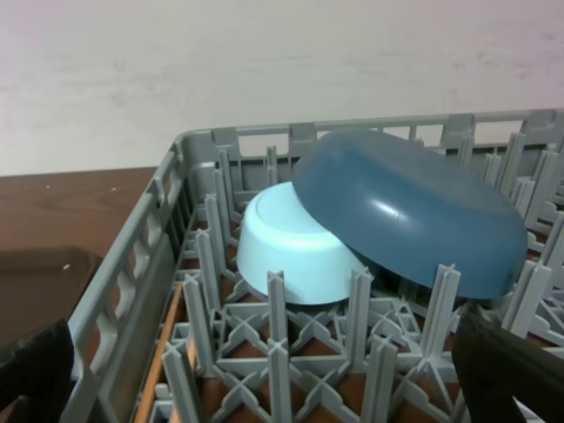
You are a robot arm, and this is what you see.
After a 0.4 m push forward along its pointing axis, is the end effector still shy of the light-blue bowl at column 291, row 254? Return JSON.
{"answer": false}

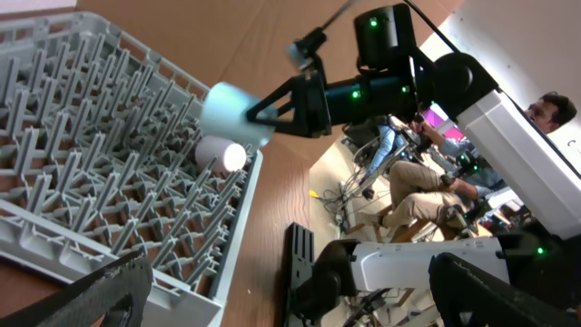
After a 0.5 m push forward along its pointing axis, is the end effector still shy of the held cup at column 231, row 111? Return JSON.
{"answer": false}

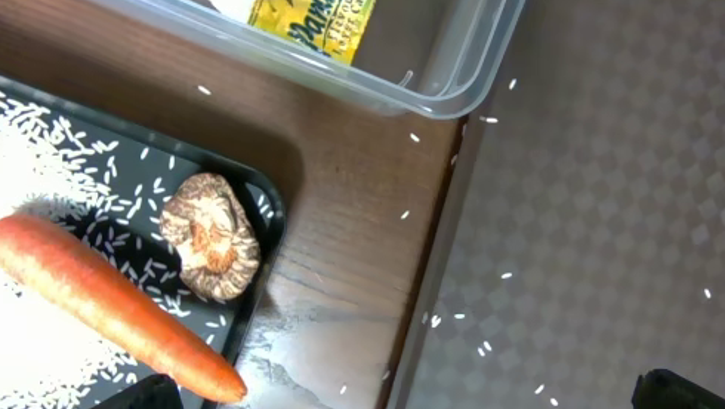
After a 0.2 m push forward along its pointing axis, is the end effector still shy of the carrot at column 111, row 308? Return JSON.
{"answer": false}

